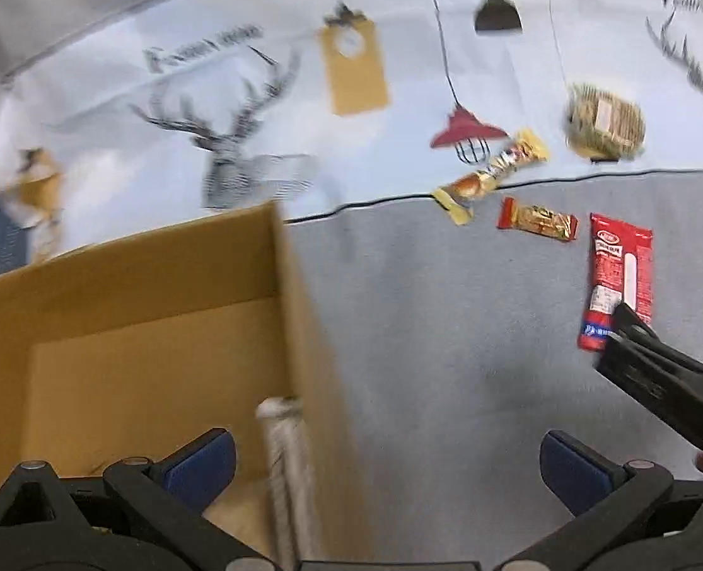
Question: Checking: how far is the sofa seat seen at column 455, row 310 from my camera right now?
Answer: 335 millimeters.

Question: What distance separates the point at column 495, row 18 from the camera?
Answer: 413 millimeters.

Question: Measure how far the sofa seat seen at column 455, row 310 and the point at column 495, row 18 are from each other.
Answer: 314 millimeters.

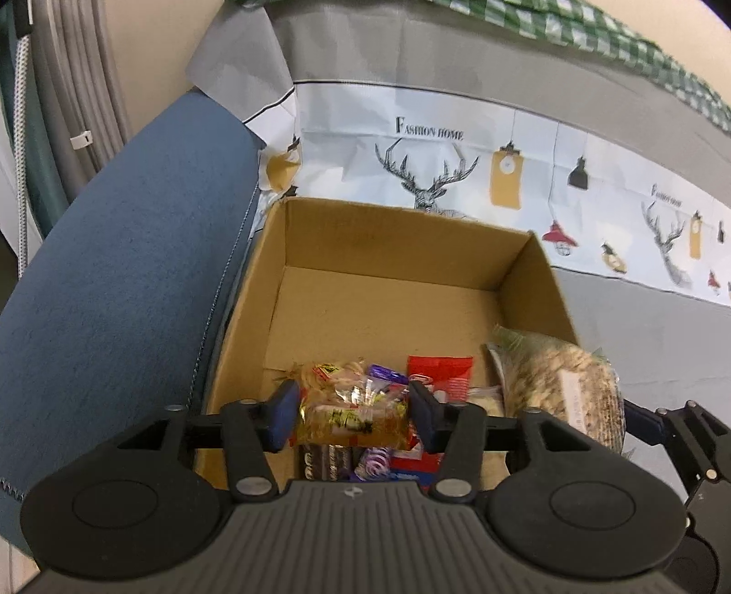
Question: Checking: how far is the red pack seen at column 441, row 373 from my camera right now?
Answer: 292 millimeters.

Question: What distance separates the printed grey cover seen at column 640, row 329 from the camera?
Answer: 395 millimeters.

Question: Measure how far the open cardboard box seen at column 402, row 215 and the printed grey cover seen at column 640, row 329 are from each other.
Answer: 430 millimeters.

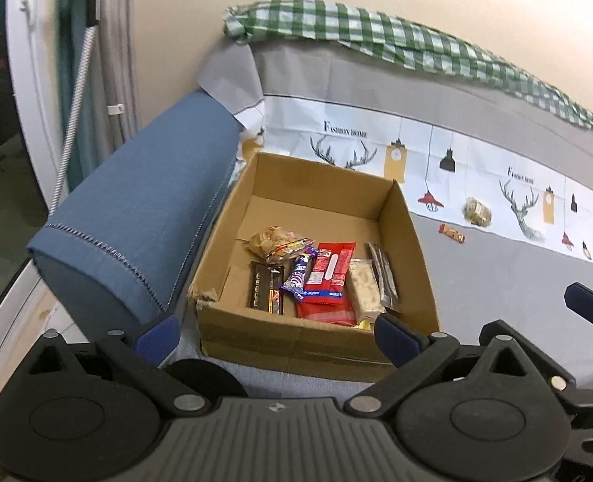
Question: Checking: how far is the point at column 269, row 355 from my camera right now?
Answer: 322 millimeters.

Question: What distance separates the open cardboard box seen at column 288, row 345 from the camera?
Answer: 300 millimeters.

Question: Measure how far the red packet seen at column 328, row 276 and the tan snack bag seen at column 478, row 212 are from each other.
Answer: 497 millimeters.

